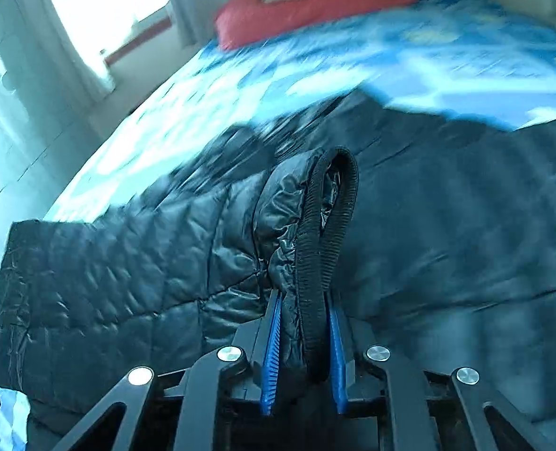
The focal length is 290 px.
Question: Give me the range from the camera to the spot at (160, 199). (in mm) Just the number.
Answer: 284

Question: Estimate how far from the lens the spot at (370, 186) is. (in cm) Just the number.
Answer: 19.1

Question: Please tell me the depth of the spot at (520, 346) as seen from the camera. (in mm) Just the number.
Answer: 89

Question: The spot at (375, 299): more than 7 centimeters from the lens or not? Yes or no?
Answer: yes

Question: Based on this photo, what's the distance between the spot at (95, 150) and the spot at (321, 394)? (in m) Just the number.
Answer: 2.586

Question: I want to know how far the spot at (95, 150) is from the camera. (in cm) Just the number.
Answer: 203.9

